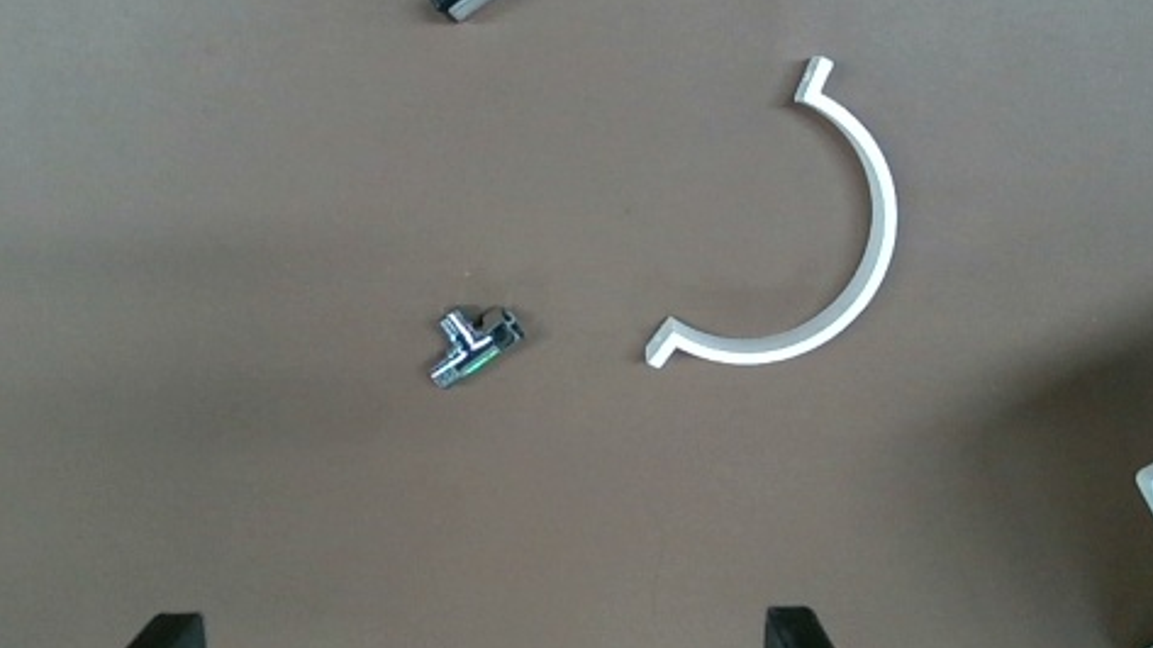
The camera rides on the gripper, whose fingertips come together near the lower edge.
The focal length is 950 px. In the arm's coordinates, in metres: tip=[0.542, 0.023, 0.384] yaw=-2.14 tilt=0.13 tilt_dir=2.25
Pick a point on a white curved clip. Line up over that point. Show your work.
White curved clip: at (676, 337)
Spot straight below the gripper: (561, 240)
Error right in the image ≈ 0.064 m
Error up in the image ≈ -0.054 m
Image right, in the arm's axes = (cos(yaw), sin(yaw)) = (cos(-2.14), sin(-2.14)) = (-0.539, -0.842)
Image up, in the arm's axes = (-sin(yaw), cos(yaw)) = (0.842, -0.539)
Move = error right × image right + error up × image up = 0.064 × (-0.539, -0.842) + (-0.054) × (0.842, -0.539) = (-0.080, -0.025) m
Goal = tip + move = (0.542, 0.023) + (-0.080, -0.025) = (0.462, -0.002) m
Length of the move = √((-0.080)² + (-0.025)²) = 0.084 m
Lined up before the move (within 0.02 m)? 0.084 ≥ 0.02, so no
